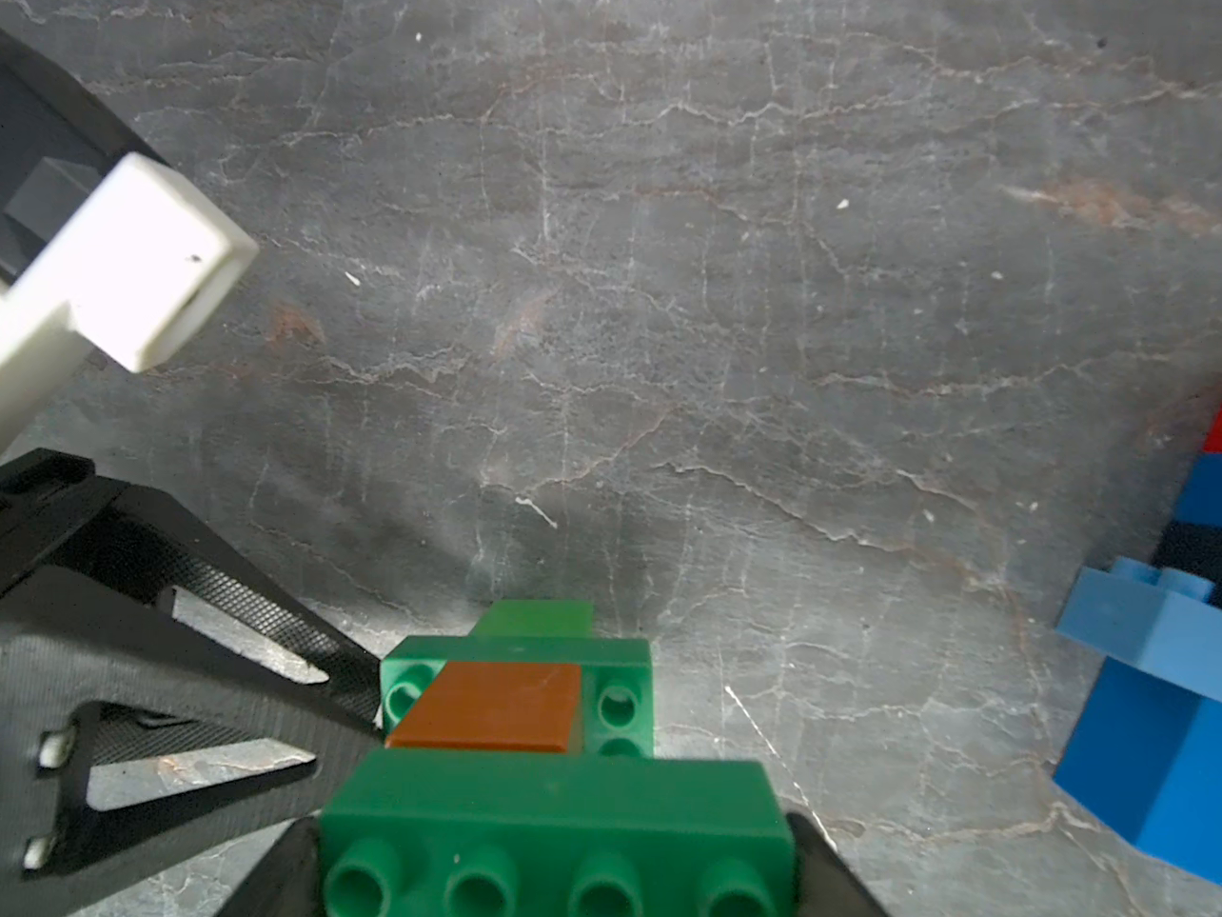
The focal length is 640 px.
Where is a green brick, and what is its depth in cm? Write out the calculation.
Position in the image: (560, 903)
Endpoints: (324, 900), (792, 906)
Apparent size = √((792 - 324)² + (906 - 900)²) = 468 px
Physical size ≈ 6.0 cm
Depth = focal length × physical size / apparent size = 640 × 6.0 / 468 = 8.2 cm
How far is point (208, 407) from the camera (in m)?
0.214
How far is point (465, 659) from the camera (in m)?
0.149
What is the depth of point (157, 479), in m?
0.218
